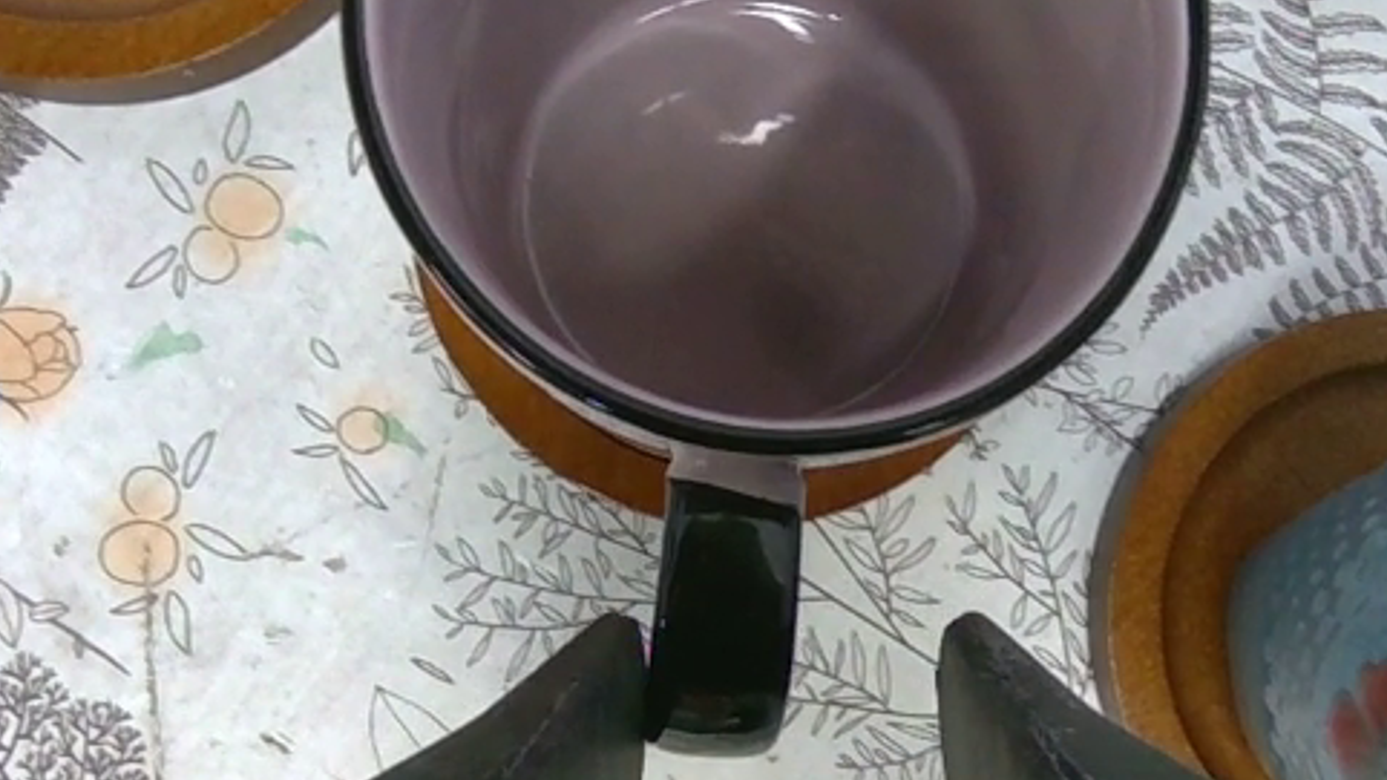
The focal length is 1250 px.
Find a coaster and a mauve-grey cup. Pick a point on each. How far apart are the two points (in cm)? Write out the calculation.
Coaster: pixel (1365, 387), depth ~ 22.1 cm
Mauve-grey cup: pixel (772, 27), depth ~ 17.1 cm
Gap in the image plane ~ 11.4 cm
Depth gap = 22.1 - 17.1 = 5.0 cm
Straight-line distance = sqrt(gap in the image plane**2 + depth gap**2) = sqrt(11.4**2 + 5.0**2) = 12.4 cm
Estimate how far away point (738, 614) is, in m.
0.133
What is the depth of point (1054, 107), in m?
0.152
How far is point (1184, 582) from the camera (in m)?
0.217
